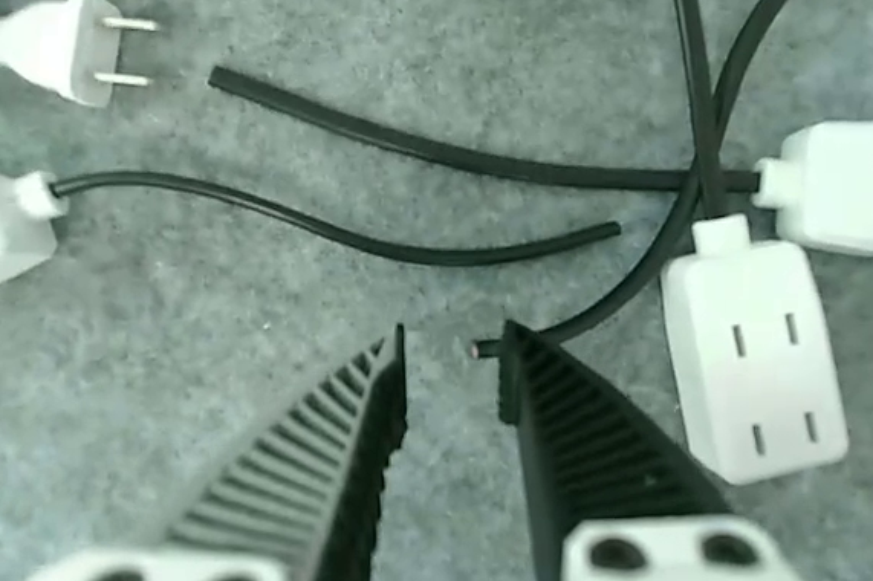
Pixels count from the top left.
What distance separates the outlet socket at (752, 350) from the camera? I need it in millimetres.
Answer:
148 mm
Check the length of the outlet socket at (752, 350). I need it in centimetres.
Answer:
5.6 cm
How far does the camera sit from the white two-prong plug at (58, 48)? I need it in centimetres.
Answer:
15.3 cm
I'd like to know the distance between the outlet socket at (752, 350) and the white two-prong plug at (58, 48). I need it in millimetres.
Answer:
165 mm
